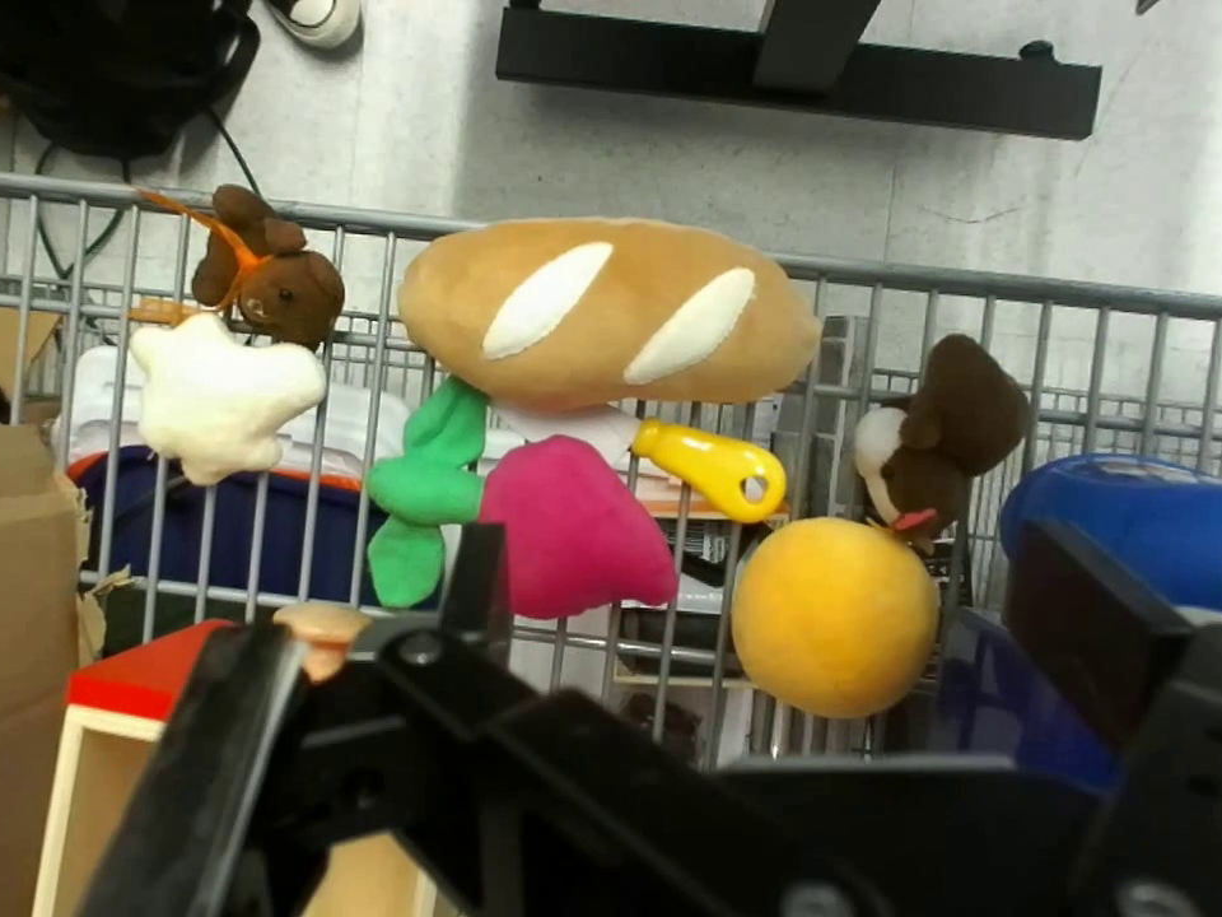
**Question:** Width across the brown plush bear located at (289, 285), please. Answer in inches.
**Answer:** I'd estimate 1.4 in.

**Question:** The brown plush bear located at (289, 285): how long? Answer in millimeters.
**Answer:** I'd put the brown plush bear located at (289, 285) at 53 mm.

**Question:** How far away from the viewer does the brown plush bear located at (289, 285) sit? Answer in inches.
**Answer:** About 12.7 in from the camera.

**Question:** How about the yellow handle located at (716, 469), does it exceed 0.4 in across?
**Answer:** Yes.

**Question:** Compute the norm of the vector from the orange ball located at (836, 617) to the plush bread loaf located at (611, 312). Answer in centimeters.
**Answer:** Approximately 11.8 cm.

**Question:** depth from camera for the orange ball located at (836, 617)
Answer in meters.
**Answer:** I'd say 0.291 m.

